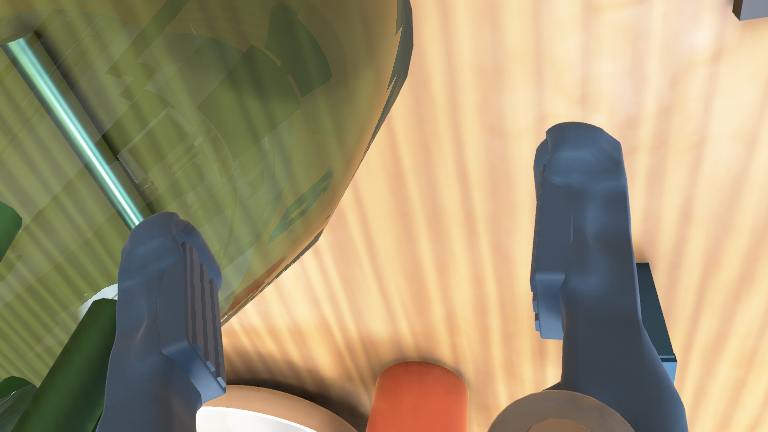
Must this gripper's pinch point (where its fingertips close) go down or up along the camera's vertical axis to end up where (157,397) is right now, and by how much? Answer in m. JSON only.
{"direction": "down", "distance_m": 0.030}

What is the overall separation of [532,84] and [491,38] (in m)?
0.04

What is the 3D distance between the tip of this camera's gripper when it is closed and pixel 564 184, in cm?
4.4

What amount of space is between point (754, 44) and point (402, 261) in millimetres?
248

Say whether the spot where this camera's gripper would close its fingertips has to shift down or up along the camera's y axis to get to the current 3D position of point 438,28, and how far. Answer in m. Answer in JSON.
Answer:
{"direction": "up", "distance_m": 0.097}

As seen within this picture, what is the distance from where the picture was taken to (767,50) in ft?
0.89

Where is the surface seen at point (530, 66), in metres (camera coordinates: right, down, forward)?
(0.079, -0.080, 0.295)

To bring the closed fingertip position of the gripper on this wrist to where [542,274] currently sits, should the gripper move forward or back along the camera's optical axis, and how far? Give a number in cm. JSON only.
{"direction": "back", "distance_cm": 3.9}

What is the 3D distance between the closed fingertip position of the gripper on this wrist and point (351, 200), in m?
0.26

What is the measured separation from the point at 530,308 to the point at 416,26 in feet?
0.77

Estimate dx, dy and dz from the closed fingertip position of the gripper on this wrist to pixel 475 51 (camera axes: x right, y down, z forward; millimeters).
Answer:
(53, -86, 171)

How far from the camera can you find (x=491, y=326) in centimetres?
44.2

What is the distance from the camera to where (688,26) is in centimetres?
26.9

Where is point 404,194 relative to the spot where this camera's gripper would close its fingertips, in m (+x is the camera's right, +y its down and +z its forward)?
(0.018, -0.012, 0.244)

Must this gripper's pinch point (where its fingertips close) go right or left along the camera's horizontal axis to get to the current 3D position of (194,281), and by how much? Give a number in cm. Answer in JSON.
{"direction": "left", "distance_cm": 3.3}

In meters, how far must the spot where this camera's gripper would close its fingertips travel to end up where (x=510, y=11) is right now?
0.20

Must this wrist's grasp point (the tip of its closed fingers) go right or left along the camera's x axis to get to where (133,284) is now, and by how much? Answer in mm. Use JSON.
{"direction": "left", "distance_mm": 45}

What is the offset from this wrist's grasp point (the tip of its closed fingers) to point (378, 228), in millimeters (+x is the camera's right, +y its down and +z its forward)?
(0, 11, 268)

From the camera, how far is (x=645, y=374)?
0.07 m

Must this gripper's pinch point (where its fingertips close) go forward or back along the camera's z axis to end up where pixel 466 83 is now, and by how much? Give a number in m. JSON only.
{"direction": "forward", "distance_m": 0.184}
